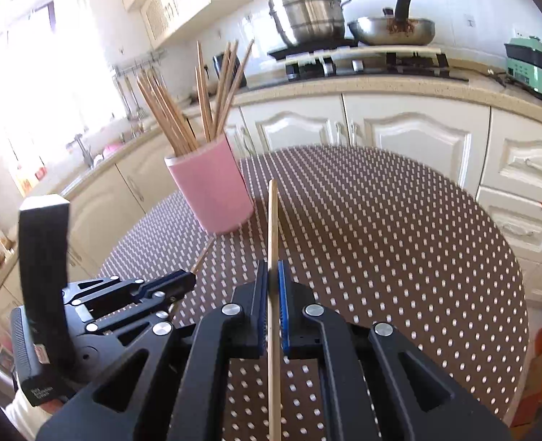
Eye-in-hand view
Taking depth into account, what's the distance between the point at (303, 308) and the point at (314, 132)?
=> 66.5 cm
How far is the point at (314, 132) from where the picture was taken?
=> 65.8 cm
Which object has the greater depth, the point at (303, 308) or the point at (162, 222)?
=> The point at (162, 222)
Okay, the point at (252, 21) versus the point at (309, 184): which one's closer to the camera?
=> The point at (309, 184)
Compute the depth of the point at (319, 250) in camera coordinates.
=> 22.0 cm
